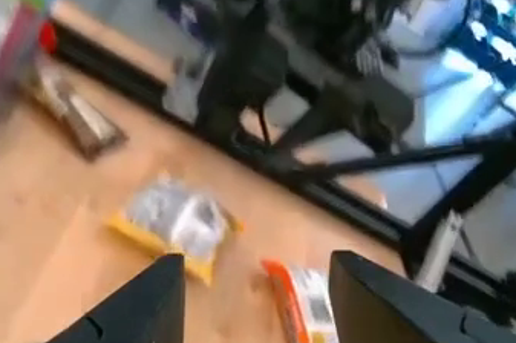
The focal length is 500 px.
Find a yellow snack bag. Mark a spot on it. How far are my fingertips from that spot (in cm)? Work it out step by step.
Where the fingertips would meet: pixel (253, 267), depth ≈ 11.0 cm
Yellow snack bag: pixel (175, 221), depth ≈ 49.3 cm
Ahead = object depth - fingertip depth = 49.3 - 11.0 = 38.3 cm
Right of the fingertips ≈ -4.2 cm
Down from the fingertips ≈ 2.1 cm
Distance = √(ahead² + right² + down²) = √(38.3² + (-4.2)² + 2.1²) = 38.6 cm
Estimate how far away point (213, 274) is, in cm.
53.0
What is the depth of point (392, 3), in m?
0.333
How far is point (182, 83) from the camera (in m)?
0.763
